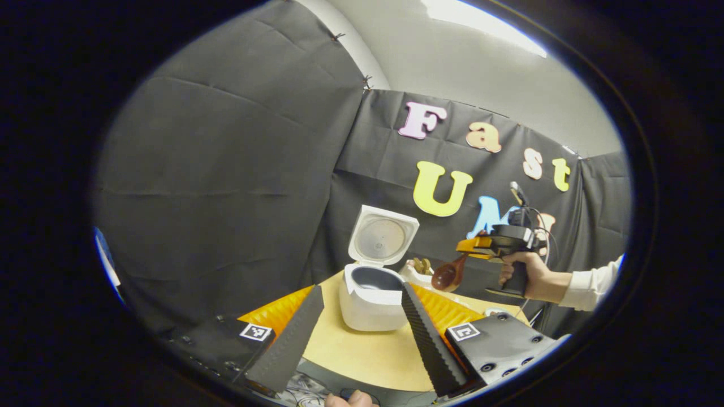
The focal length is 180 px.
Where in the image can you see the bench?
(368, 355)

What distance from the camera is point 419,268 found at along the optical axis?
2.713 ft

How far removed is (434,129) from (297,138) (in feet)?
3.075

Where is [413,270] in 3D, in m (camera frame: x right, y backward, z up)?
(0.257, -0.824, -0.359)

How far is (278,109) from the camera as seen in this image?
0.657 metres

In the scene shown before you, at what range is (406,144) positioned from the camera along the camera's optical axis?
1.180 meters

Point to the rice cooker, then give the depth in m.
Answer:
[371, 294], 0.477 m

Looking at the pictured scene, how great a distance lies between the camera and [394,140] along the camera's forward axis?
3.974 ft

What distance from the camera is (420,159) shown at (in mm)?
1143

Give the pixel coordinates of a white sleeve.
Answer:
[589,285]

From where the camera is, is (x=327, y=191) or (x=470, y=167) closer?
(x=470, y=167)

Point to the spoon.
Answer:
(449, 276)

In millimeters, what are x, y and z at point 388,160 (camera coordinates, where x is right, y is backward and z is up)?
(182, -1210, 365)

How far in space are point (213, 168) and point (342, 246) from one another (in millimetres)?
985

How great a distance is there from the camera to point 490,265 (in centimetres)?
91.4

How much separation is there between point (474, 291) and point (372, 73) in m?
3.684

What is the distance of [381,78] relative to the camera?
2.662 m

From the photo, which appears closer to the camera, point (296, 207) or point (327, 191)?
point (296, 207)

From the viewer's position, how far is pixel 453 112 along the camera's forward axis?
1.075 m

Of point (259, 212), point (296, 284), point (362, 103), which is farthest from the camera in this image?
point (362, 103)

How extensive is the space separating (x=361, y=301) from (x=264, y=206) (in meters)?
0.661
